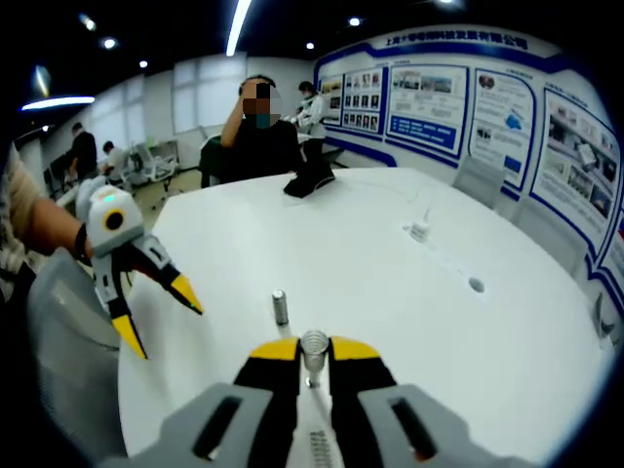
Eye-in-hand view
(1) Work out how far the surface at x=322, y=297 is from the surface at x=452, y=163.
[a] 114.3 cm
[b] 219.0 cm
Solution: [b]
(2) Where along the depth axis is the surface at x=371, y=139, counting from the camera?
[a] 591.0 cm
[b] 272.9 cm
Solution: [b]
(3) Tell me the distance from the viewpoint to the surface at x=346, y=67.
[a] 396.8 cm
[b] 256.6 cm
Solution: [b]
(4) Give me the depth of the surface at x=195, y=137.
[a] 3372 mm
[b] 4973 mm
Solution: [a]
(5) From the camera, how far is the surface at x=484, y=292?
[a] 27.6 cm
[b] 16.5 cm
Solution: [a]
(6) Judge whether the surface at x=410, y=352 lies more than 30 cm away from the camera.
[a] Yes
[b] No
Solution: [b]
